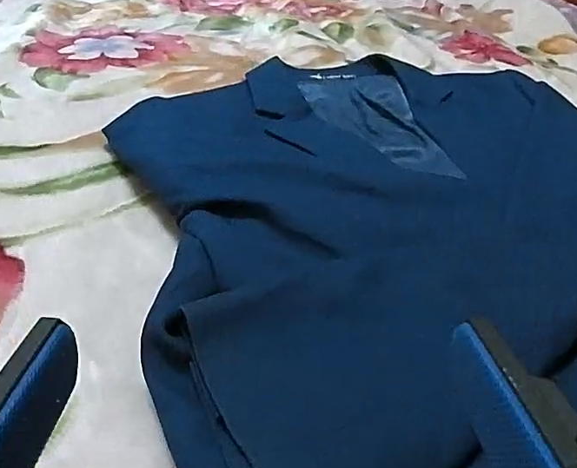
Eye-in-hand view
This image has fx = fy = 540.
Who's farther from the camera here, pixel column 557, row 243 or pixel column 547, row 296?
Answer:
pixel column 557, row 243
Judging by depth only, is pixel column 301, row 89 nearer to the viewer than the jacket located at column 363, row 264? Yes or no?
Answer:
No
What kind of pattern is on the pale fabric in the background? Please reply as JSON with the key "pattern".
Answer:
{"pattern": "floral"}
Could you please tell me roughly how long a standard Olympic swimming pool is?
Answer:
50 metres
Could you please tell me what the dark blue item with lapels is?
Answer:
A suit jacket or blazer
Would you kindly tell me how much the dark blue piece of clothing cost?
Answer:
Sorry, I can't tell from the photo.
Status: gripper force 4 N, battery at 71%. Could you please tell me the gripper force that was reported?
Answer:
The reported gripper force is 4 N.
